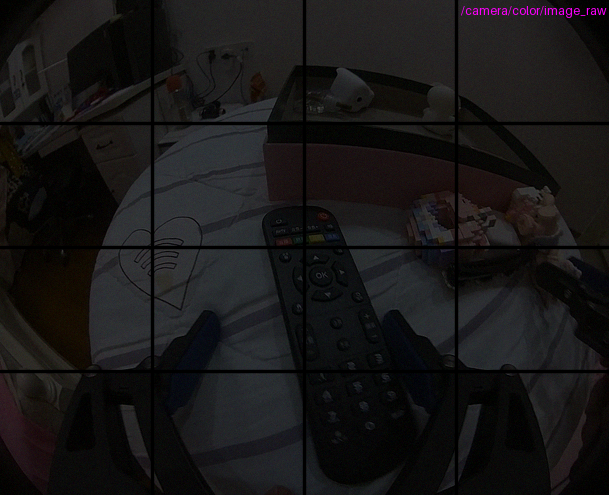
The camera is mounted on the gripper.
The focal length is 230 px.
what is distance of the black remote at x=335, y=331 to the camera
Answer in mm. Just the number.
97
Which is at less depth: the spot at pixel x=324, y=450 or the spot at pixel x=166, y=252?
spot at pixel x=324, y=450
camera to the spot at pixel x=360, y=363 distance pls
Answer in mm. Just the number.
88
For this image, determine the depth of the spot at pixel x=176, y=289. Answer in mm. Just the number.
117
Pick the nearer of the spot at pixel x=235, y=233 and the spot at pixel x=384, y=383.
spot at pixel x=384, y=383
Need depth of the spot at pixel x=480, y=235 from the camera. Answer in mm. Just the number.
109
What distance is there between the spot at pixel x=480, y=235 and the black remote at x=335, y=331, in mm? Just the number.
103
